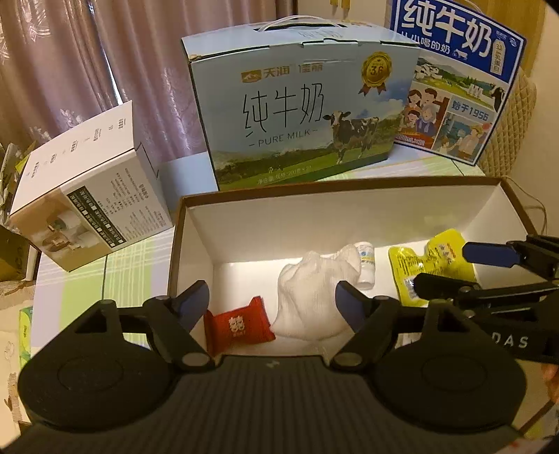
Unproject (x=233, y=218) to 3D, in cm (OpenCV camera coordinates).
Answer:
(-3.4, -0.3, 22.4)

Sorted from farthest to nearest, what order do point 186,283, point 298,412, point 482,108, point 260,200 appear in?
point 482,108, point 260,200, point 186,283, point 298,412

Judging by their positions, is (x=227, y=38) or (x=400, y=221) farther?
(x=400, y=221)

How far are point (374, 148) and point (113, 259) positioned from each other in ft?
1.300

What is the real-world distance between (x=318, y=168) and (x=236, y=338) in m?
0.236

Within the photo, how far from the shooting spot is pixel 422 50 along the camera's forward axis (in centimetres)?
26.7

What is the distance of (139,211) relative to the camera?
275 millimetres

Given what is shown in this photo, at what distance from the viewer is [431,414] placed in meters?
0.035

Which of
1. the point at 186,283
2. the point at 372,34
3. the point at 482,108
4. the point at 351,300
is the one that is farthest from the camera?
the point at 482,108

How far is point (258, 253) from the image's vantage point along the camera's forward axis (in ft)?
0.906

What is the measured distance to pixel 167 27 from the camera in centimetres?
79.4

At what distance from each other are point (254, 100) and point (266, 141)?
0.055 metres

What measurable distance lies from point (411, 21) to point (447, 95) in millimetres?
132

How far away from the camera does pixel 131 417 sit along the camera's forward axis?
0.118 feet

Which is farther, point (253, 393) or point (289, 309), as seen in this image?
point (289, 309)

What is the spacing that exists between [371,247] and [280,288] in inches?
4.38

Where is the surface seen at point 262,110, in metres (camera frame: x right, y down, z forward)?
(-0.010, -0.111, 0.243)

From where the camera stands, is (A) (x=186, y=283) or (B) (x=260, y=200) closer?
(A) (x=186, y=283)

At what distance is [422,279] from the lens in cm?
15.7

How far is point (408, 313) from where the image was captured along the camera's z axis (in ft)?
0.276

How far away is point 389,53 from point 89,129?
0.367m

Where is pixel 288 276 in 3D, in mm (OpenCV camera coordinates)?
(15, 51, 242)

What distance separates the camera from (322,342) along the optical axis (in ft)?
0.768
